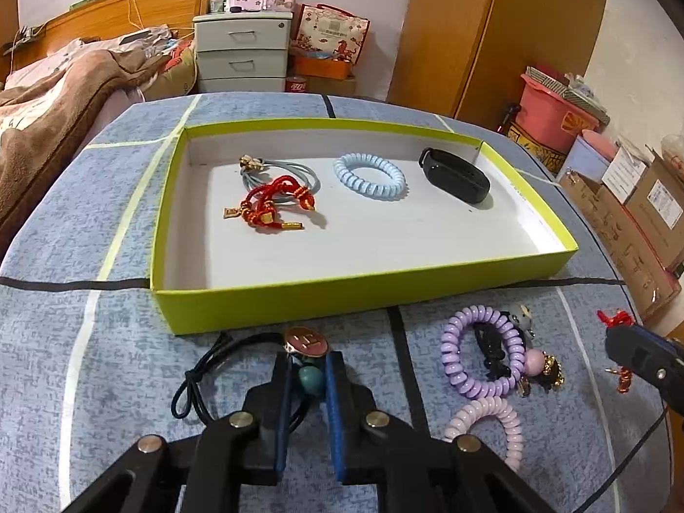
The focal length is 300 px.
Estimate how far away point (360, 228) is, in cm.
17.9
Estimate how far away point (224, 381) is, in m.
0.12
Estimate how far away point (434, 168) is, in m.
0.21
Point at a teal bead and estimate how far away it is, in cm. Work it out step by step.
Position in the image: (310, 376)
Opposite edges: (312, 365), (312, 395)
Span in the image = 395 - 365 = 30 px
Real span ~ 1.2 cm
Depth = focal length * real span / span in the image = 300 * 1.2 / 30 = 12.0 cm
